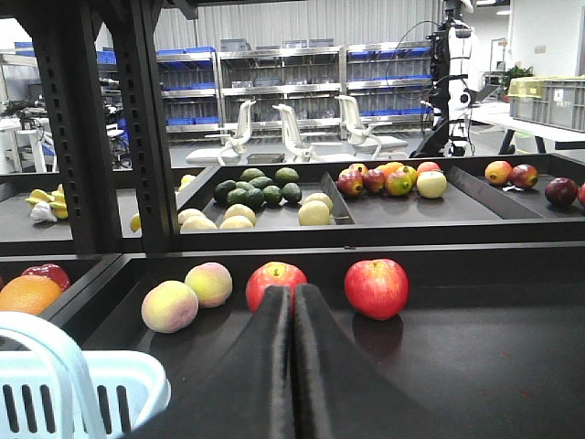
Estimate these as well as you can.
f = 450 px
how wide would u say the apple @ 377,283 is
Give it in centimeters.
Somewhere near 9.7 cm.

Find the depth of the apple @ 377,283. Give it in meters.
It's about 0.674 m away.

